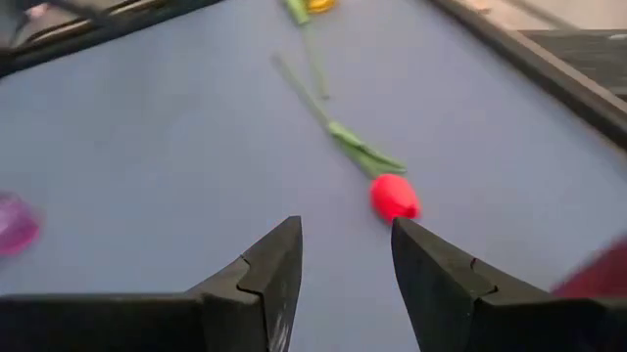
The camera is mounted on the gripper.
Gripper needs to go left or right to reach the red artificial tulip at pixel (393, 195)?
Right.
Would a 95 millimeters advance of the TCP along its approach vector fall short of the red artificial tulip at pixel (393, 195)? Return a boolean.
True
